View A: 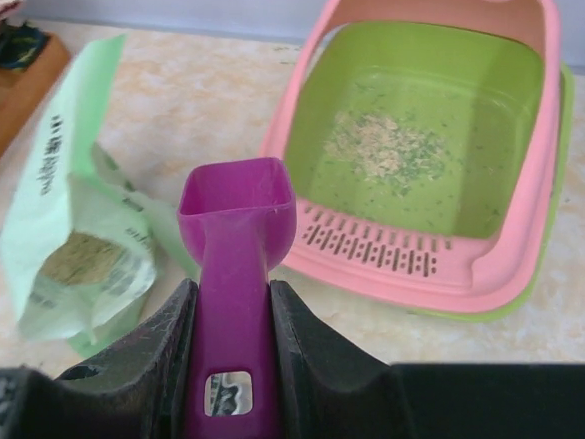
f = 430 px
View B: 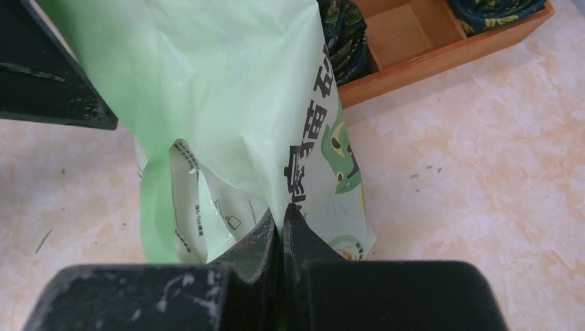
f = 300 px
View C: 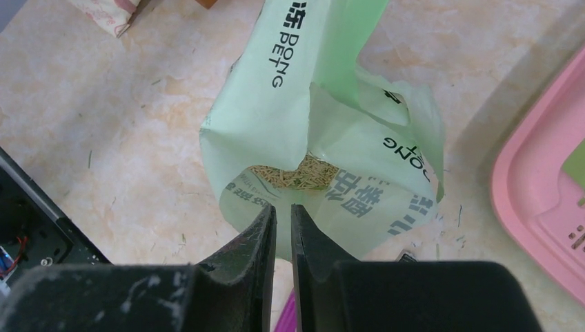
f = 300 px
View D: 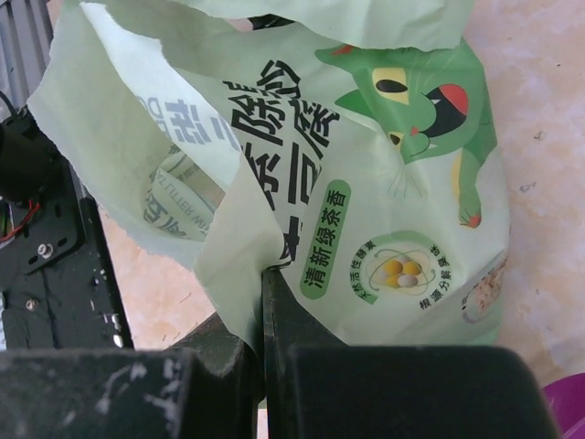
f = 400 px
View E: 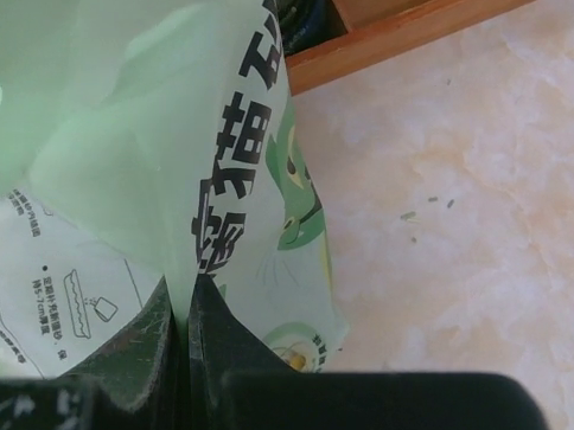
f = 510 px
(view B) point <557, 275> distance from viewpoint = 0.271 m
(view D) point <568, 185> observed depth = 0.259 m
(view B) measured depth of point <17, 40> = 0.137 m
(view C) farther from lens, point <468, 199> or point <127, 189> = point <127, 189>
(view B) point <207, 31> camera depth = 0.137 m
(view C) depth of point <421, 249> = 0.346 m
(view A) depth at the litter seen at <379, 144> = 0.567 m
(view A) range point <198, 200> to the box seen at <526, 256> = 0.307 m
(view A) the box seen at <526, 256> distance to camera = 0.391 m
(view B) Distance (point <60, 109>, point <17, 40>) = 0.035 m
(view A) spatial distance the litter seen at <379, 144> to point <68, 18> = 0.630 m
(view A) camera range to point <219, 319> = 0.123 m
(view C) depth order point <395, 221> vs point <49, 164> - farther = point <49, 164>
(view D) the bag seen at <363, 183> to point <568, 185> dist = 0.172 m
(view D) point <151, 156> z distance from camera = 0.160 m
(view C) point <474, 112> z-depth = 0.359 m
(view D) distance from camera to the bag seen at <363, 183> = 0.169 m
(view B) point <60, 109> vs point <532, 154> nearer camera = point <60, 109>
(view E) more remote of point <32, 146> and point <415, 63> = point <415, 63>
